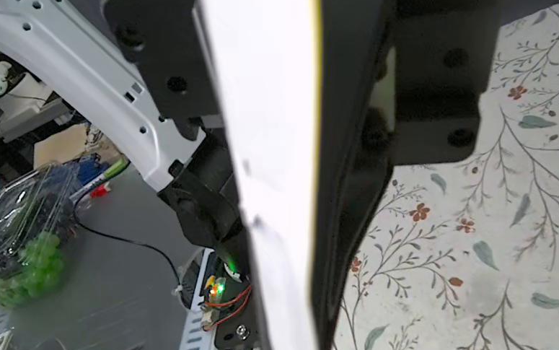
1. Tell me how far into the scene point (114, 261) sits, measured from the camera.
about 25.6 in
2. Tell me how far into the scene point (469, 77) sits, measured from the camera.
about 5.4 in
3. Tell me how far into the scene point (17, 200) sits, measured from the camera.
about 29.3 in
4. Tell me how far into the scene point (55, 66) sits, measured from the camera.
about 15.0 in
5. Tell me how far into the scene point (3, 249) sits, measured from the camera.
about 26.0 in
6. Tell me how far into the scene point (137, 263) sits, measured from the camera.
about 24.6 in
